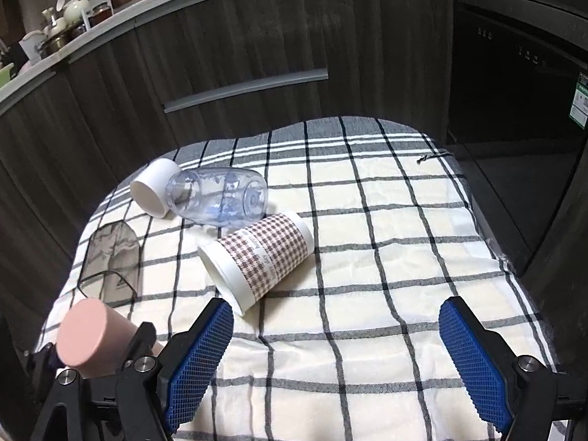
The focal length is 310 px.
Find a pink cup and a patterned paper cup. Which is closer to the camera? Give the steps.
Pink cup: at (93, 338), depth: about 14.2 cm
Patterned paper cup: at (247, 262), depth: about 24.2 cm
Comparison: 14.2 < 24.2
Answer: pink cup
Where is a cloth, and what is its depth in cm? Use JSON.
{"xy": [337, 410], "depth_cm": 20.0}
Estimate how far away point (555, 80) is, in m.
0.396
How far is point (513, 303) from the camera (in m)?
0.241
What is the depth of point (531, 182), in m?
0.558
